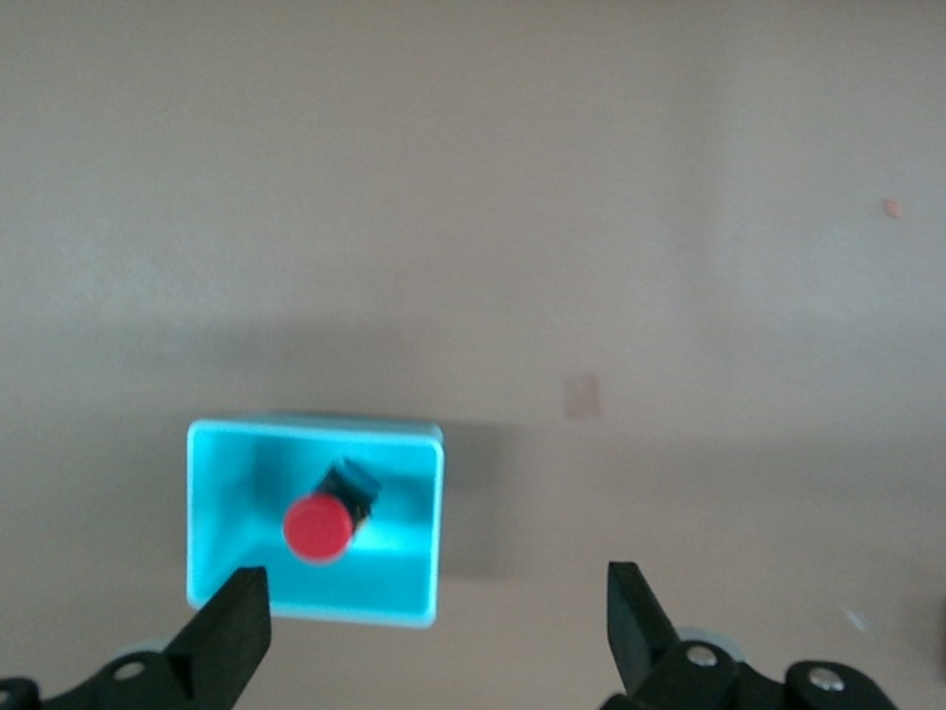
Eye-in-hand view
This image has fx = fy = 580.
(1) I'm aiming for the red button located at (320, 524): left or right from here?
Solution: Pretty sure it's left.
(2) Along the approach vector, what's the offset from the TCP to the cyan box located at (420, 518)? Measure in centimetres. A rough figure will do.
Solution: Roughly 22 centimetres.
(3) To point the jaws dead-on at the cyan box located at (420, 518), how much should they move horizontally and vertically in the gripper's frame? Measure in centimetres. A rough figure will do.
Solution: Shift 3 centimetres left and 7 centimetres down.
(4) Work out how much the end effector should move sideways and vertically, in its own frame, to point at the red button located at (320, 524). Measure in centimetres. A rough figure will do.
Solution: You'd move 8 centimetres left and 4 centimetres down.
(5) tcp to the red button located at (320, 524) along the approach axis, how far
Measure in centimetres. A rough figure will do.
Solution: The red button located at (320, 524): 14 centimetres.
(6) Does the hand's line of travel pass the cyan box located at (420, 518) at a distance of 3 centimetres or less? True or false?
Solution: False.
